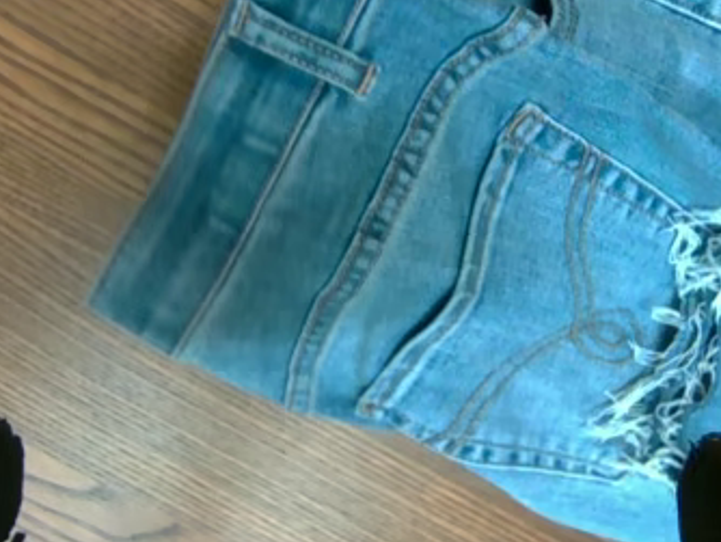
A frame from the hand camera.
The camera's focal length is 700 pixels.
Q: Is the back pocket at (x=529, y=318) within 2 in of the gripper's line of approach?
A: no
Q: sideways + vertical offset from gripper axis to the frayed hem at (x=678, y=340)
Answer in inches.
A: 5.4 in to the right, 4.2 in down
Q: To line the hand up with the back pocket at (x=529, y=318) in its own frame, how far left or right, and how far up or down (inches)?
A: 2.8 in to the right, 3.6 in down
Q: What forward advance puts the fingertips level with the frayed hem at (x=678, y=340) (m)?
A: 0.171 m
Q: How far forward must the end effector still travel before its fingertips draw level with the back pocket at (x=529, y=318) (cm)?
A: 16.6 cm
